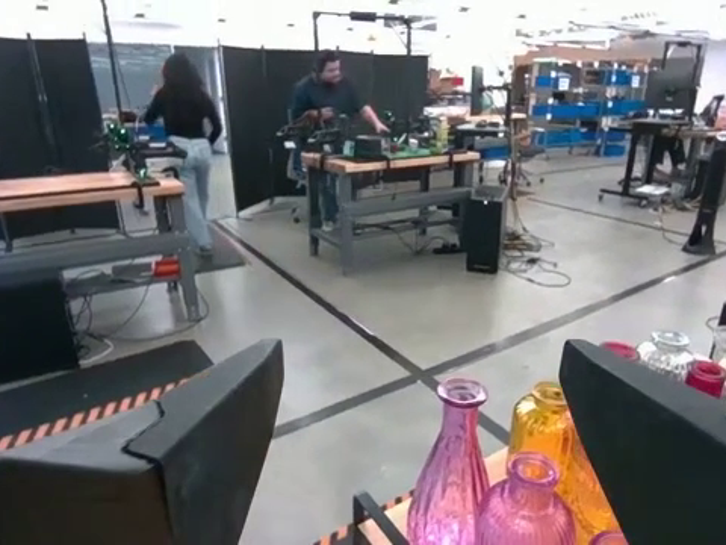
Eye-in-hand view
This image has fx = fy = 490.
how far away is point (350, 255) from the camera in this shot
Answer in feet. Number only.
12.2

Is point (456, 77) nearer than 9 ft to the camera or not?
no

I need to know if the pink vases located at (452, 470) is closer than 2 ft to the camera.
yes

